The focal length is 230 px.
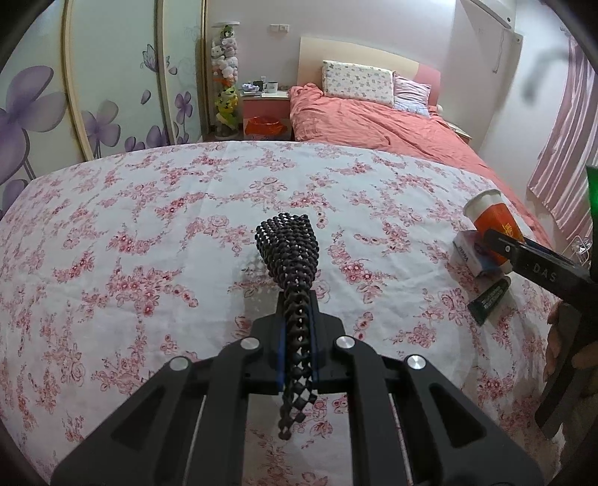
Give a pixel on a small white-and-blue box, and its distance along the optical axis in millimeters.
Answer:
(465,254), 190 millimeters

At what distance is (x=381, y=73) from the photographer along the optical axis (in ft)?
4.979

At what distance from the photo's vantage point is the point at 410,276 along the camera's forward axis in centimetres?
17.7

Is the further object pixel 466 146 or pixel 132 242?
pixel 466 146

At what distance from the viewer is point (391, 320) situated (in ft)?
0.490

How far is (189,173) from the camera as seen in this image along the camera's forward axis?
0.823 ft

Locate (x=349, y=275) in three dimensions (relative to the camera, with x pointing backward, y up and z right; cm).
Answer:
(-17.3, -2.4, 3.9)

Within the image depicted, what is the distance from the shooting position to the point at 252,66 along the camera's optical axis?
5.150 feet

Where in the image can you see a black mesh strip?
(292, 254)

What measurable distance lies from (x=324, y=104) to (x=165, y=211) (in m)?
1.534

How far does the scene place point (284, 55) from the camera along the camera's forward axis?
4.972 feet

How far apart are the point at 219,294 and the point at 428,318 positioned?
0.157 metres

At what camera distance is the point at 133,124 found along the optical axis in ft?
2.723

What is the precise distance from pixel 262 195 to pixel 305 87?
1.848 m

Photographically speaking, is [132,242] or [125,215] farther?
[125,215]

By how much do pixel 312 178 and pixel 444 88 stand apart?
8.732 feet

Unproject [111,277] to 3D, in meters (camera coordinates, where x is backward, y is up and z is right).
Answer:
(-0.146, -0.028, -0.158)

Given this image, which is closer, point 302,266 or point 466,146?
point 302,266

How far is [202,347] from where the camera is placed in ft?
0.411
